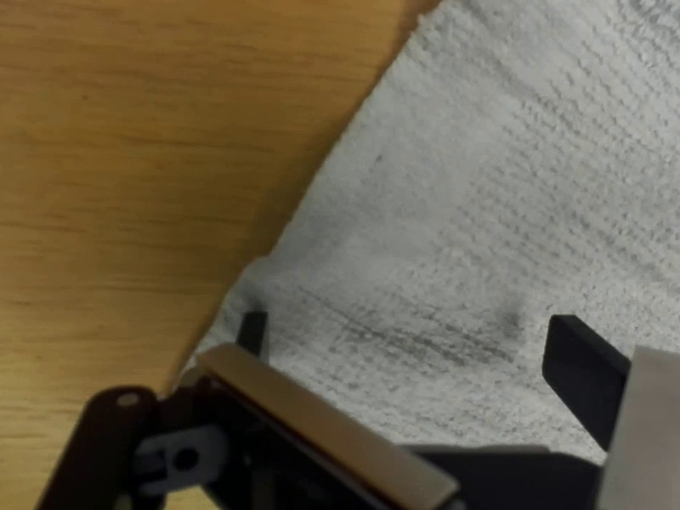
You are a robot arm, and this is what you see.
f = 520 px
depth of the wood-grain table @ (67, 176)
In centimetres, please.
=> about 13.7 centimetres
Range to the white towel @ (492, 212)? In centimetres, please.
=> about 16.2 centimetres
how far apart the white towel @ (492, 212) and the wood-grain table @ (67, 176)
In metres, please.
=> about 0.123 metres
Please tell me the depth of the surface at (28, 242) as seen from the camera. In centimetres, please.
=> about 14.1 centimetres
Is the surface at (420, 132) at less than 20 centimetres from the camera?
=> yes
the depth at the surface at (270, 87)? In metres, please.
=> about 0.139 metres
